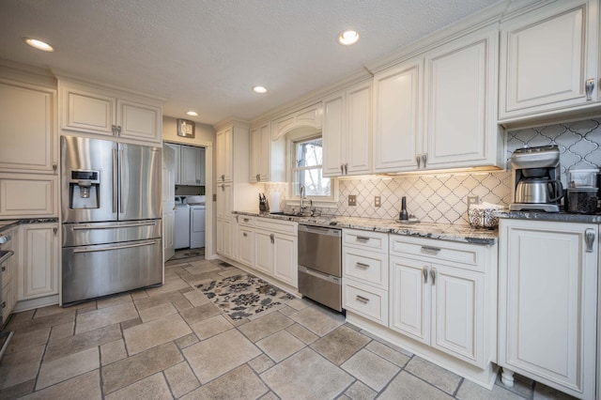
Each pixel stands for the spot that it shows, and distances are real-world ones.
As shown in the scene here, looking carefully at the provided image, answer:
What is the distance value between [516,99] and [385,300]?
1685 mm

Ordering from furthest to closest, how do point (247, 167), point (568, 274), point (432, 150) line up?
point (247, 167) > point (432, 150) > point (568, 274)

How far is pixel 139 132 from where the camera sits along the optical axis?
2.99 m

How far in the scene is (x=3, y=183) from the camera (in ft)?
7.97

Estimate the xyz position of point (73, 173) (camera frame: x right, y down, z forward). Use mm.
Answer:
(-2423, -286, 2570)

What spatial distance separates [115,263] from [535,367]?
3.79 metres

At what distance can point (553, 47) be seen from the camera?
4.75ft

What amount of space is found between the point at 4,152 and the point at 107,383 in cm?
259

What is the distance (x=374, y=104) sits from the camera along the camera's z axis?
2.29 metres

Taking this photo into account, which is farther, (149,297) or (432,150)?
(149,297)

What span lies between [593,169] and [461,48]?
1.14 meters

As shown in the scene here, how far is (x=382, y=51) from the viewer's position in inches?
81.9

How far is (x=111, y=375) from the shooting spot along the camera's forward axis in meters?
1.58

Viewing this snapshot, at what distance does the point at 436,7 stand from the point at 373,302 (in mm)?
2209

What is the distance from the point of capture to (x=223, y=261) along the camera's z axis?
4.32 meters

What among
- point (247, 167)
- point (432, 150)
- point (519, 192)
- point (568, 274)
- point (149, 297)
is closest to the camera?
point (568, 274)

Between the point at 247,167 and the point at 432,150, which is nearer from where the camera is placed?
the point at 432,150

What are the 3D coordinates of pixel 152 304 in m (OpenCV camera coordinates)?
(-1.61, 1.14, 2.62)

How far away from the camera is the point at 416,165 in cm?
202

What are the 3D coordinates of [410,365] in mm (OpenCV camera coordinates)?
(773, 1161, 1686)

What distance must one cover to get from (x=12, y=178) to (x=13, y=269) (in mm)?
924

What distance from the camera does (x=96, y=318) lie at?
231 cm

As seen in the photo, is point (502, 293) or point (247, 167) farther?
point (247, 167)
